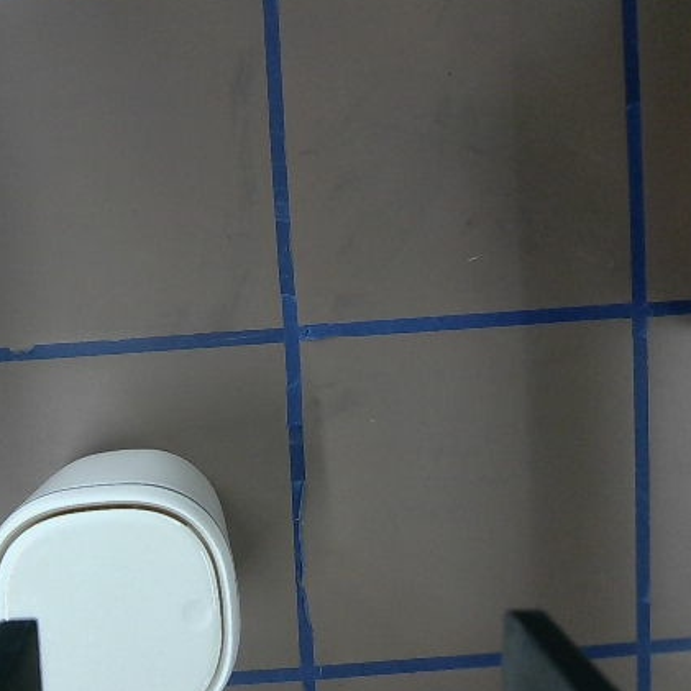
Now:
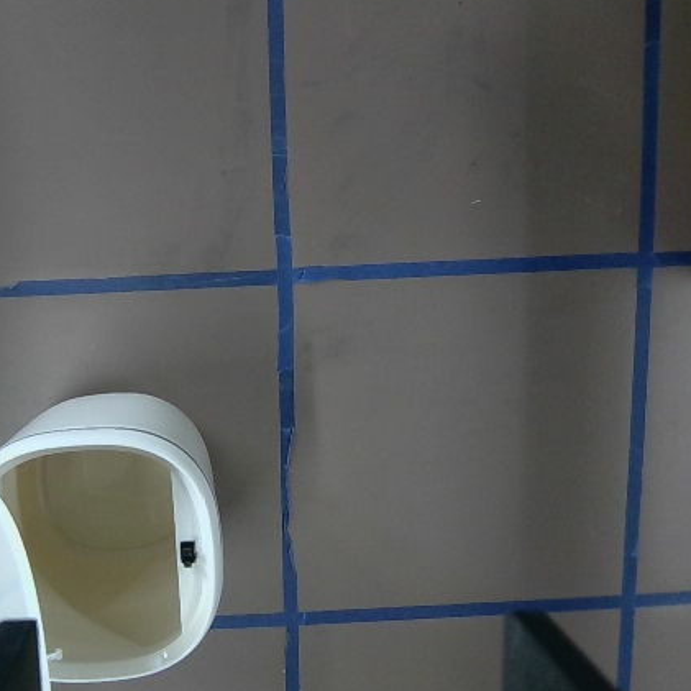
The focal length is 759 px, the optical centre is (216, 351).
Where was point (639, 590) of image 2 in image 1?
[653, 636]
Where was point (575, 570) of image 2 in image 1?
[588, 618]
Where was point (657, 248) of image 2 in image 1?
[650, 299]
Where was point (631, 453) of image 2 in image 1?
[637, 499]
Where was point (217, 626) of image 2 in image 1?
[234, 682]
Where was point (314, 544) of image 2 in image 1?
[328, 597]
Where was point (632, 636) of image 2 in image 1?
[650, 683]
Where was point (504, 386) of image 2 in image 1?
[509, 436]
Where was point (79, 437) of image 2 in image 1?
[97, 495]
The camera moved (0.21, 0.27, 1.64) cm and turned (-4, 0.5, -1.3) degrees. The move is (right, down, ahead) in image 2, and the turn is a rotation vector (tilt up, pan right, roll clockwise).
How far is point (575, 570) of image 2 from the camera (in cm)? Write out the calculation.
Same point in image 1: (588, 618)
Lens distortion: small
Corrected for the turn = (588, 618) rotated by (4, -0.5, 1.3) degrees = (566, 567)
Disparity in x = 566 − 575 = -9 px, too small to triangulate
Estimated depth ≈ 52.8 cm
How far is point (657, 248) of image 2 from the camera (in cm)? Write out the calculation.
Same point in image 1: (650, 299)
Lens distortion: small
Corrected for the turn = (650, 299) rotated by (4, -0.5, 1.3) degrees = (646, 256)
Disparity in x = 646 − 657 = -11 px
Pixels from centre = 646 − 216 = 430 px
Depth = (focal length × move right − pixels from centre × move ahead) / disparity = (759 × 0.21 − 430 × 1.64) / (-11) = (159.39 − 705.2) / (-11) = -545.81 / (-11) = 49.6 cm
